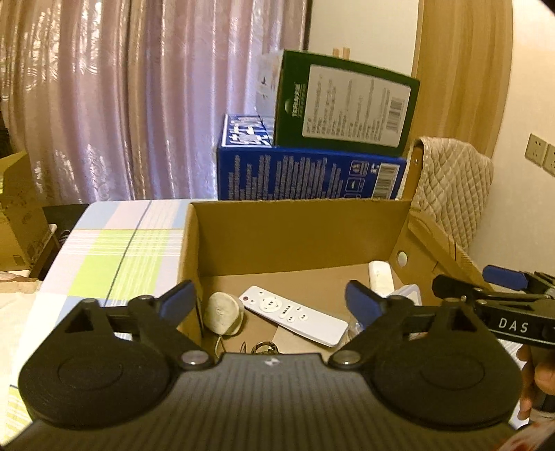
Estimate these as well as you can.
Prompt: The white remote at (293, 314) closer than 10 centimeters to the lens?
Response: No.

Prompt: Guess how far the cardboard box at (298, 236) is from the lens.
Response: Approximately 36.3 centimeters.

Prompt: What's the z-distance of the curtain at (139, 97) from the camera?
Response: Approximately 101.5 centimeters.

Prompt: farther from camera: the point at (172, 26) or the point at (427, 256)?
Response: The point at (172, 26).

Prompt: What's the z-distance of the point at (249, 20) from the camera?
Response: Approximately 96.1 centimeters.

Prompt: What depth does the camera see the point at (332, 26) at?
Response: Approximately 81.3 centimeters.

